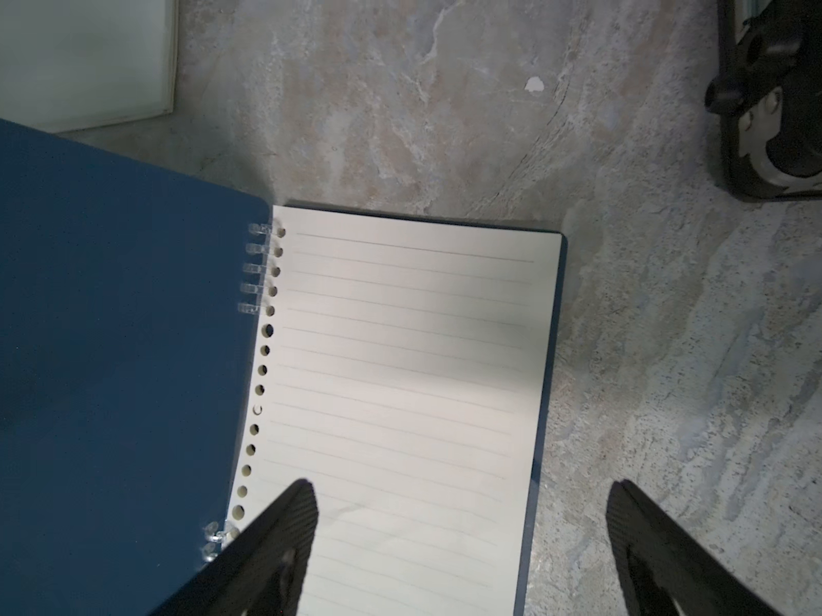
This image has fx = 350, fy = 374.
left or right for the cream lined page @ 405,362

left

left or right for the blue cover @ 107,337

left

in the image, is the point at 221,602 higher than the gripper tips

no

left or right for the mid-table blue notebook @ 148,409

left

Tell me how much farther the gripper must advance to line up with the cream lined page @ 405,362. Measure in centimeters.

8.1

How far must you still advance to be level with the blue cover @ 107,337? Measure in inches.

1.5

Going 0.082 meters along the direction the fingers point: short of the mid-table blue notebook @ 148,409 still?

no

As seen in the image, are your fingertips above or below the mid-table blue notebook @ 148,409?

below

